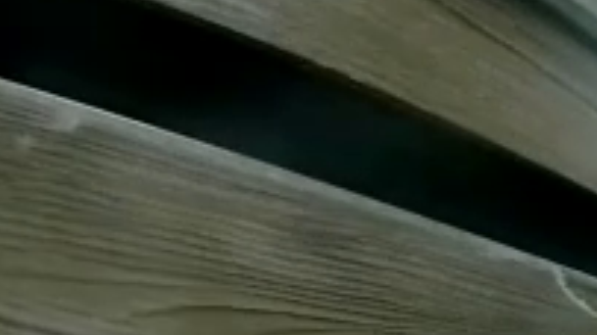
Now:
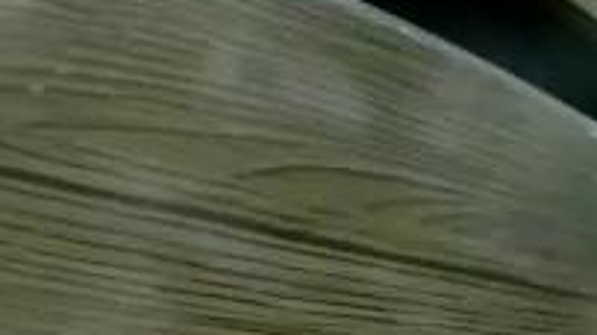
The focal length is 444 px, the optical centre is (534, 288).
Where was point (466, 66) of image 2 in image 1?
[346, 203]
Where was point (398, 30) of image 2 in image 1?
[275, 177]
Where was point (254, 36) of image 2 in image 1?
[141, 194]
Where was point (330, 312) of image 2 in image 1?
out of view
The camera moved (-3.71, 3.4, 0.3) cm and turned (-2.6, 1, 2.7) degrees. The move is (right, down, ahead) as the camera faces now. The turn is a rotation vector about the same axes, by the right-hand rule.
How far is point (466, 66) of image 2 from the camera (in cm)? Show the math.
In image 1: (346, 203)
Lens distortion: too large to triangulate
Depth by eye ≈ 11.2 cm
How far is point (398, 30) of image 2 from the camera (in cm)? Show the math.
In image 1: (275, 177)
Lens distortion: too large to triangulate
Depth by eye ≈ 10.0 cm
